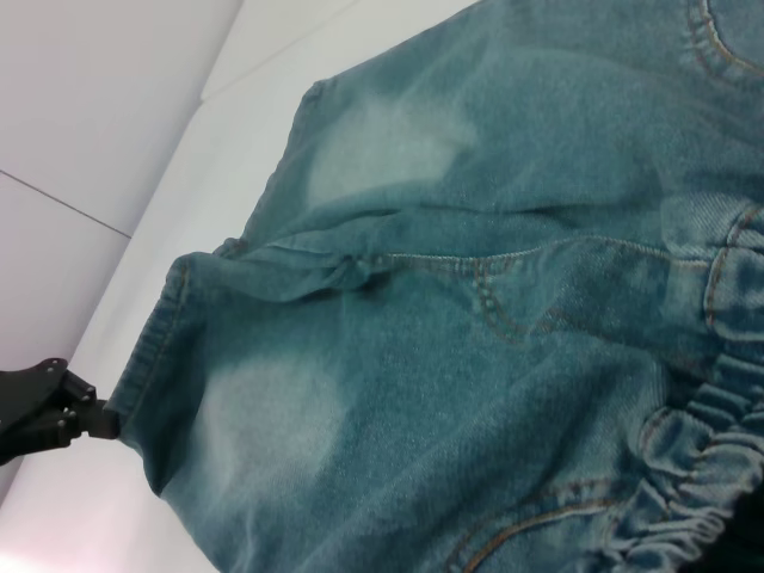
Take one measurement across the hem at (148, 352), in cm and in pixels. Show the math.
Real span ~ 12.2 cm
Edges: (119, 418), (186, 269)
Span in pixels = sqrt((186 - 119)**2 + (418 - 269)**2) = 163 px
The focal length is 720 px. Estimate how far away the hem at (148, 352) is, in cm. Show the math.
Depth = focal length * real span / span in pixels = 720 * 12.2 / 163 = 53.9 cm
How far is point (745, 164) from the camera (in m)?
0.236
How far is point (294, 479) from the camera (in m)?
0.376
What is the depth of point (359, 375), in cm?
37.5
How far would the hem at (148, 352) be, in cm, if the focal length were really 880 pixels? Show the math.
Depth = focal length * real span / span in pixels = 880 * 12.2 / 163 = 65.9 cm
